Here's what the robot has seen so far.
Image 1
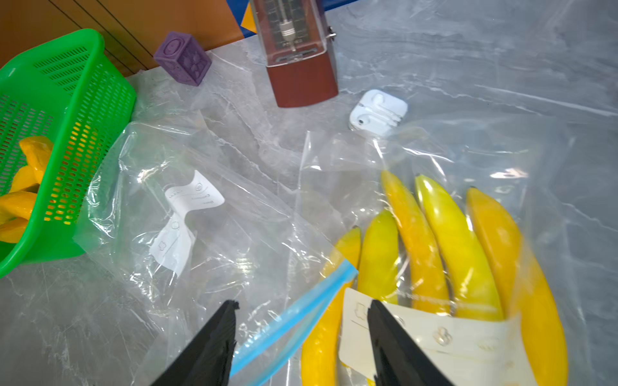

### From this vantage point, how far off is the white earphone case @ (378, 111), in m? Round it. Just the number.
0.27

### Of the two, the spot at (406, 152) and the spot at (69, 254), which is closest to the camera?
spot at (406, 152)

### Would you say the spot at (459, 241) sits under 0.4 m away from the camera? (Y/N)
Y

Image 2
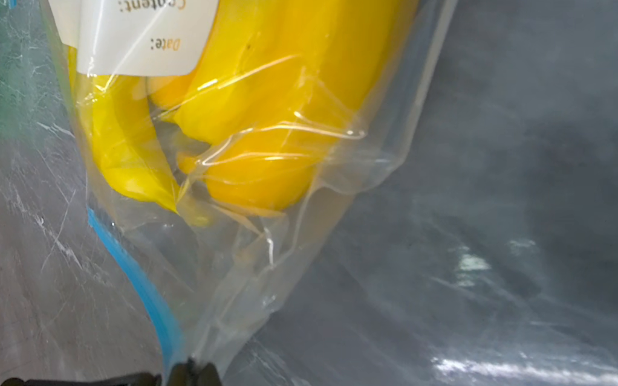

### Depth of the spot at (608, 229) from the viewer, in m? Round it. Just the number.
0.13

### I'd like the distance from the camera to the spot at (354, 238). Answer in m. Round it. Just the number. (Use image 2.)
0.17

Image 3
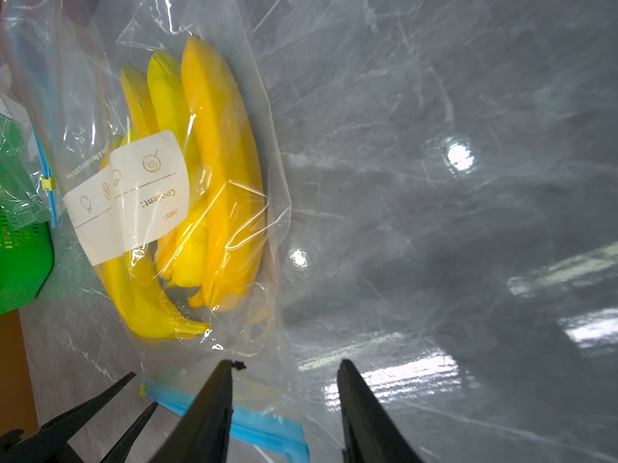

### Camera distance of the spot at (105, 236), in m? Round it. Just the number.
0.17

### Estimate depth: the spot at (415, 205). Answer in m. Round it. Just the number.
0.13

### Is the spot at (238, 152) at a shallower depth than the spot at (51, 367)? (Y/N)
Y

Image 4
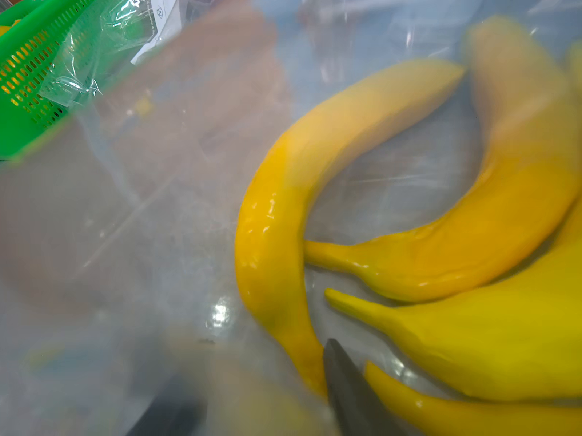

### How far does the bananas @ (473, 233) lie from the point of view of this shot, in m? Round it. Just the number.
0.11

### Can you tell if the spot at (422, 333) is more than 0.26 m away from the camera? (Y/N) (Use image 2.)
N

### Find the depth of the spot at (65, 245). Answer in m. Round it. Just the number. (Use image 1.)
0.31

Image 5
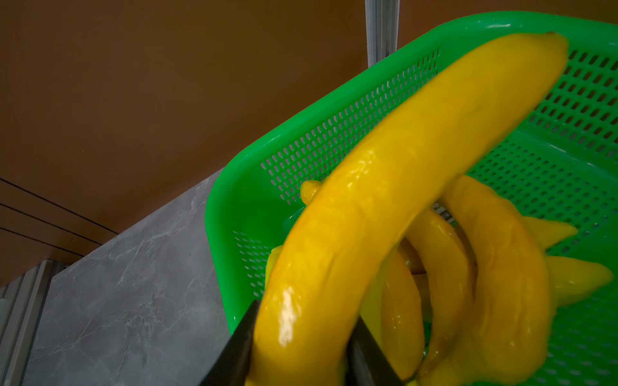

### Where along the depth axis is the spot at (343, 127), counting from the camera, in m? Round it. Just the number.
0.26

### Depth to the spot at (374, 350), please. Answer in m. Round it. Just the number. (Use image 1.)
0.09

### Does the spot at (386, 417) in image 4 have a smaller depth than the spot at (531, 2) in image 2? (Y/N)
Y

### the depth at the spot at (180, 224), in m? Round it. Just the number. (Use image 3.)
0.16

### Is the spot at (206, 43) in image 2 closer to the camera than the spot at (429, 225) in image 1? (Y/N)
Y

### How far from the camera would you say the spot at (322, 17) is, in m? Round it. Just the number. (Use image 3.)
0.15

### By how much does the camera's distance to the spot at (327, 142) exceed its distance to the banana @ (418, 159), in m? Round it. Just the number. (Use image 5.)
0.19

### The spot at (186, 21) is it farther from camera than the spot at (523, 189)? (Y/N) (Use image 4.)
Y

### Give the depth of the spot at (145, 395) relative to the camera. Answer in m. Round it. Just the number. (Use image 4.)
0.12

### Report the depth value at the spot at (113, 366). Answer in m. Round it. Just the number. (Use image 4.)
0.13

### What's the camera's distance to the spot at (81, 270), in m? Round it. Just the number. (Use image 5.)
0.35

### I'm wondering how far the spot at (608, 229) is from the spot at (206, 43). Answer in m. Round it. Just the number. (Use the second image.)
0.11

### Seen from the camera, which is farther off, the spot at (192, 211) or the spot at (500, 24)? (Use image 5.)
spot at (192, 211)

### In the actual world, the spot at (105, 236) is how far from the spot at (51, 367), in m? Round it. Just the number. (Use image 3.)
0.53

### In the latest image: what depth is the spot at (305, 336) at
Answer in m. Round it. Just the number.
0.07

